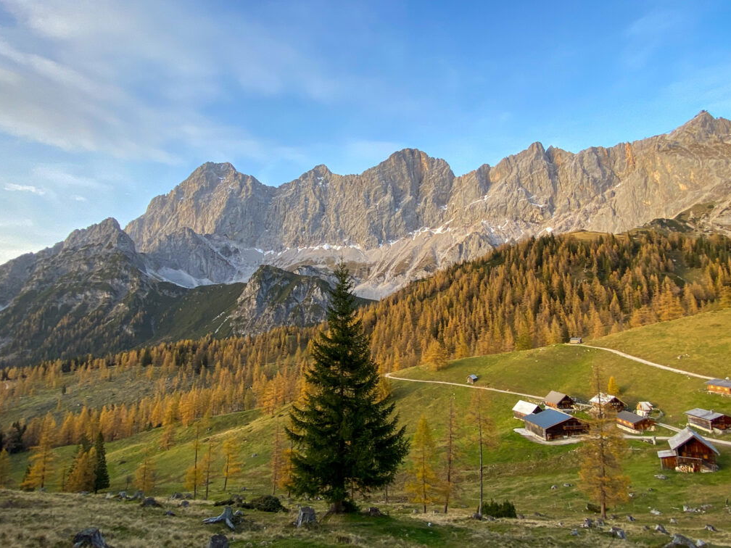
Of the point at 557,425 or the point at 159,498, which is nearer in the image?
the point at 159,498

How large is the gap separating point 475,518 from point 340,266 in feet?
74.3

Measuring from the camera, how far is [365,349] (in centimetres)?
2947

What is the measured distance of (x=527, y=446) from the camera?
66379mm

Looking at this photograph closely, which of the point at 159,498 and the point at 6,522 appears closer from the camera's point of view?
the point at 6,522

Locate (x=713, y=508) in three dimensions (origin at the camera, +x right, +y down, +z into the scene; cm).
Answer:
(3347, 2264, 4046)

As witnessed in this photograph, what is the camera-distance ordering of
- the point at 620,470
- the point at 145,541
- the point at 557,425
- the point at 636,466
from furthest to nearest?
the point at 557,425, the point at 636,466, the point at 620,470, the point at 145,541

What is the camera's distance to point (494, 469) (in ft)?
205

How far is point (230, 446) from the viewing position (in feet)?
229

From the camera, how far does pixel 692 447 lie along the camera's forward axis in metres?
52.2

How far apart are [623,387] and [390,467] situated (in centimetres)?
6838

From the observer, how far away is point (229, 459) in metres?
69.6

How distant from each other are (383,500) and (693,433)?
129ft

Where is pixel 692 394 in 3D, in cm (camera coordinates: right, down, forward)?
(5390, 2010, 6958)

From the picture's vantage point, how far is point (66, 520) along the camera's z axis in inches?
889

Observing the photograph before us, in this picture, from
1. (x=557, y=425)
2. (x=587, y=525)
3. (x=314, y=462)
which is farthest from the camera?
(x=557, y=425)

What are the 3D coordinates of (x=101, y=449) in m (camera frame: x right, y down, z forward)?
(-45.42, 30.50, 73.36)

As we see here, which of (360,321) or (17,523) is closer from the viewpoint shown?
(17,523)

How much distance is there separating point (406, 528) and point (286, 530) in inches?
286

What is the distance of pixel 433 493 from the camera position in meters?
44.5

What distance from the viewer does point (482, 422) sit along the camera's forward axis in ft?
150

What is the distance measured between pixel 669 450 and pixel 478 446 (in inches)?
1061

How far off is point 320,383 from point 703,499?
1715 inches
